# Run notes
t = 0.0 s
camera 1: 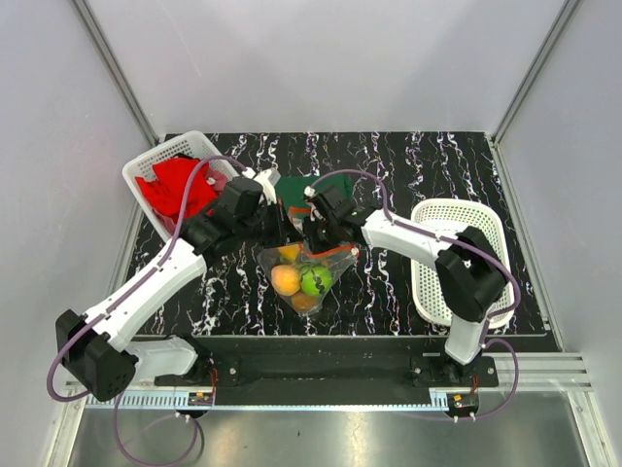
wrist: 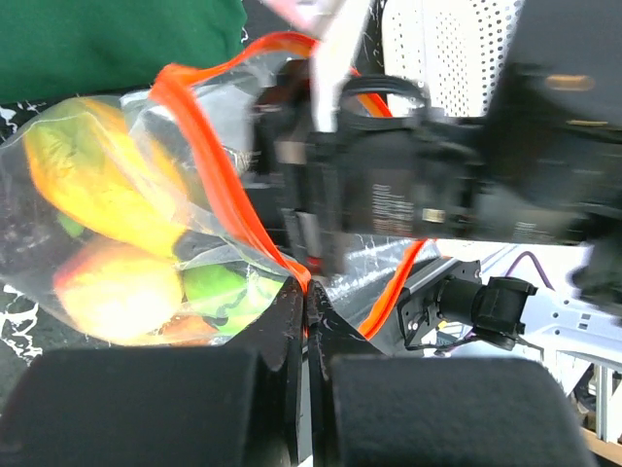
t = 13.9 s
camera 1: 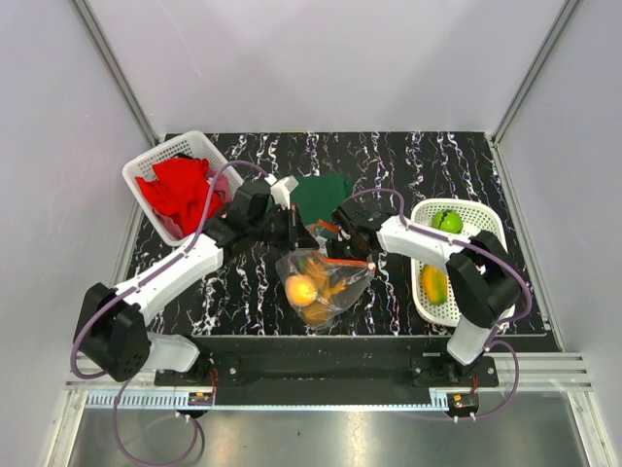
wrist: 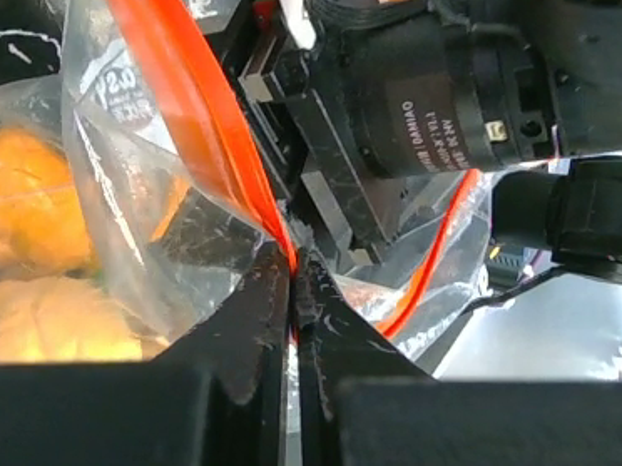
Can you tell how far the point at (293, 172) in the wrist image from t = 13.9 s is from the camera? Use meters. Its depth is about 0.193 m.
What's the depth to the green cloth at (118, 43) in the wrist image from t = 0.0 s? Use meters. The green cloth at (118, 43) in the wrist image from t = 0.0 s sits about 0.262 m away.
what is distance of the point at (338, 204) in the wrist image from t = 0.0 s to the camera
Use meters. It's roughly 0.163 m from the lens.
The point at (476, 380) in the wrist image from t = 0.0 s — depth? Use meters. It's roughly 0.033 m from the lens.
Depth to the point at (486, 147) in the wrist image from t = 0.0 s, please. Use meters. I'd estimate 0.130 m.
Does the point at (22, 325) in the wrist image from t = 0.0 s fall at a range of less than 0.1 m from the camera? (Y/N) N
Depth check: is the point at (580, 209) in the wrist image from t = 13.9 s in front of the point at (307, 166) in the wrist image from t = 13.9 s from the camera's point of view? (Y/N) N
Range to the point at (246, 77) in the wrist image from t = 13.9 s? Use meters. The camera is 0.171 m from the point at (246, 77) in the wrist image from t = 13.9 s.
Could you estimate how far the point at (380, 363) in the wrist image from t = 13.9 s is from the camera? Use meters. 0.085 m or so.
